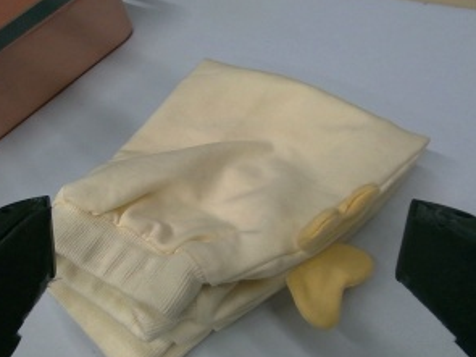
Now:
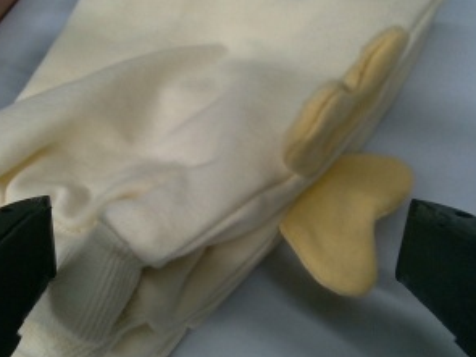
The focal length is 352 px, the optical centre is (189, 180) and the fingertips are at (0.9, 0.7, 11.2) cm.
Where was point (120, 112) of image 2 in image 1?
[197, 179]
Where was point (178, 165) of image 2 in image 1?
[231, 225]
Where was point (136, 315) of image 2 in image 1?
[192, 311]
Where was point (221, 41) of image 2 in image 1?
[271, 142]
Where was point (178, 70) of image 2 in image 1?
[238, 156]
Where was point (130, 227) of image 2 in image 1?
[205, 260]
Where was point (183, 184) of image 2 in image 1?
[236, 241]
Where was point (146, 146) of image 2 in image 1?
[208, 205]
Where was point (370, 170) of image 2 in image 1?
[348, 256]
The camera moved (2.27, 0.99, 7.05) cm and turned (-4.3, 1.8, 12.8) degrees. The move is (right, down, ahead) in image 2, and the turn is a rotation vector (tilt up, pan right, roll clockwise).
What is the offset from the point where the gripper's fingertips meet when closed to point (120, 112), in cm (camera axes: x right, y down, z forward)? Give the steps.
Same point in image 1: (197, 179)
Lens distortion: small
Corrected for the turn = (197, 179) rotated by (4.3, -1.8, -12.8) degrees = (183, 152)
Shift in x = 183 − 120 = 63 px
Pixels from centre = 183 − 189 = -6 px
Depth = (focal length × move right − pixels from centre × move ahead) / shift = (352 × 2.27 − (-6) × 7.05) / 63 = (799.04 − (-42.3)) / 63 = 841.34 / 63 = 13.4 cm
Right of the camera = (x − centre x) × depth / focal length = (120 − 189) × 13.4 / 352 = -2.6 cm
Down from the camera = (y − centre y) × depth / focal length = (112 − 180) × 13.4 / 352 = -2.6 cm
Offset = (right, down, depth) − fingertips = (-2.6, -2.6, 13.4) − (0.9, 0.7, 11.2) = (-3.5, -3.3, 2.2) cm
Between the fingers? no
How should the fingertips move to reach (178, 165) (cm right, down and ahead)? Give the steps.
Same point in image 1: (231, 225)
Lens distortion: small
Corrected for the turn = (231, 225) rotated by (4.3, -1.8, -12.8) degrees = (226, 189)
Shift in x = 226 − 178 = 48 px
Pixels from centre = 226 − 189 = 37 px
Depth = (focal length × move right − pixels from centre × move ahead) / shift = (352 × 2.27 − 37 × 7.05) / 48 = (799.04 − 260.85) / 48 = 538.19 / 48 = 11.2 cm
Right of the camera = (x − centre x) × depth / focal length = (178 − 189) × 11.2 / 352 = -0.3 cm
Down from the camera = (y − centre y) × depth / focal length = (165 − 180) × 11.2 / 352 = -0.5 cm
Offset = (right, down, depth) − fingertips = (-0.3, -0.5, 11.2) − (0.9, 0.7, 11.2) = (-1.2, -1.2, 0.0) cm
Between the fingers? maybe
